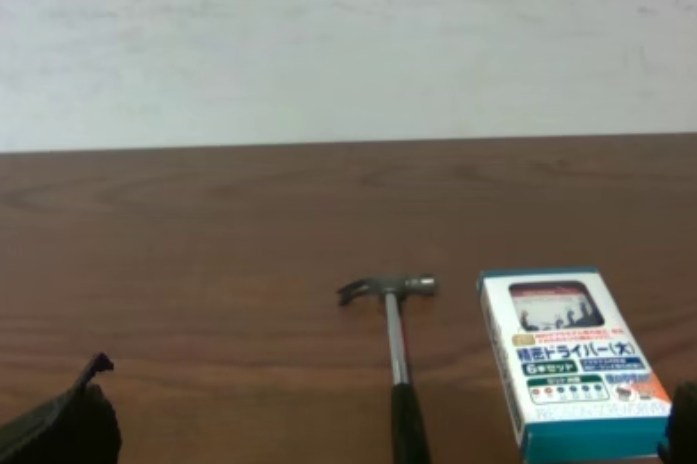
If the hand sits mid-frame, which side of it, right or left, has more room to spare because of the box at [587, 399]?
Answer:
Left
Which side edge, left or right, could the box at [587, 399] reach only after the longer sideways trip?
Answer:
Left
